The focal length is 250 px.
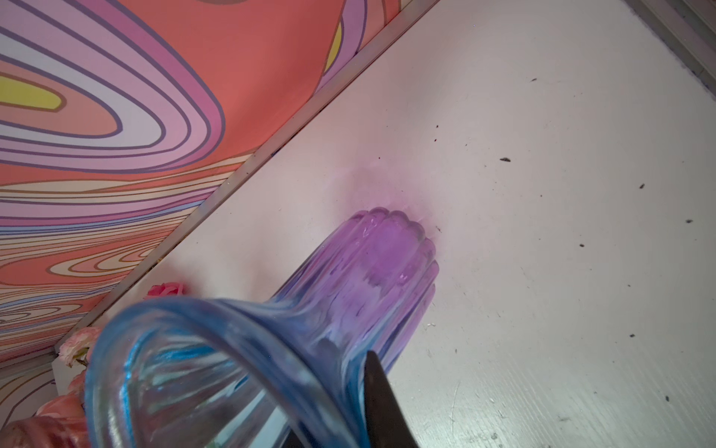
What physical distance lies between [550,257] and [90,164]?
0.459 meters

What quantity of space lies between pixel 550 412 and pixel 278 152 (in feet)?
1.249

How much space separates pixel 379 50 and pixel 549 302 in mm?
290

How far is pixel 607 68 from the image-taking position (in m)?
0.199

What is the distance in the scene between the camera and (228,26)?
21.7 centimetres

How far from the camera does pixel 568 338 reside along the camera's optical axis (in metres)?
0.209

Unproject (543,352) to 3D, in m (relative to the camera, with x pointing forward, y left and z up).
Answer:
(0.216, -0.174, -0.104)

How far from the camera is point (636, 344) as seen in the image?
193mm

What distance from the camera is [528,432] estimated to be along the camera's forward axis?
8.71 inches

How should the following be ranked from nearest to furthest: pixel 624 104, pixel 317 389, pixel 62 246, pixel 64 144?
pixel 317 389 < pixel 624 104 < pixel 64 144 < pixel 62 246

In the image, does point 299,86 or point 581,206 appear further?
point 299,86

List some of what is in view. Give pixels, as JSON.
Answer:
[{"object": "blue-purple vase", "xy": [379, 271]}]

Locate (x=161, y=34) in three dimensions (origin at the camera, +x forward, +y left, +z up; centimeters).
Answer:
(19.9, 14.4, 14.1)

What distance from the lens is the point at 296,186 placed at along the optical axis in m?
0.320

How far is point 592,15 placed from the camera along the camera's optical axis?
0.666 feet

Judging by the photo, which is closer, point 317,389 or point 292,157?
point 317,389

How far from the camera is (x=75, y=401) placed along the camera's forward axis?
391mm

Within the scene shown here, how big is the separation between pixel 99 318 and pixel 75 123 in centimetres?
48.7
